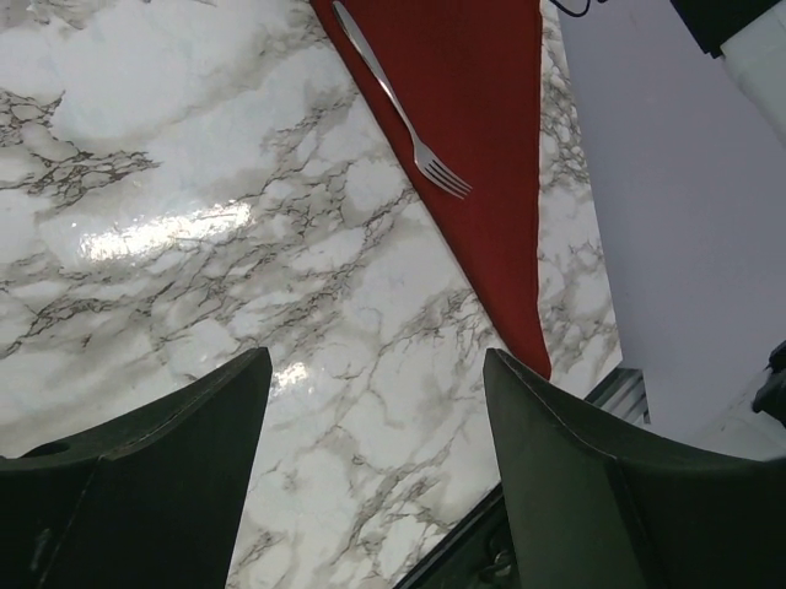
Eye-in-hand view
Question: How far back from the lens is the dark red napkin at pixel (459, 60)?
Answer: Seen from the camera, the dark red napkin lies at a depth of 19.1in.

Question: Does the fork appear on the left or right relative to the tool tip?
Answer: Relative to the gripper, the fork is on the right.

Question: To get my fingers lined up with the dark red napkin, which way and how far do I move sideways?
Answer: The off-center distance of the dark red napkin from the gripper centerline is 2.8in right.

Question: How far in front of the end effector tip, along its axis, is the fork?
Answer: Ignoring sideways offset, the fork is ahead of the fingertips along the gripper's axis by 12.0in.

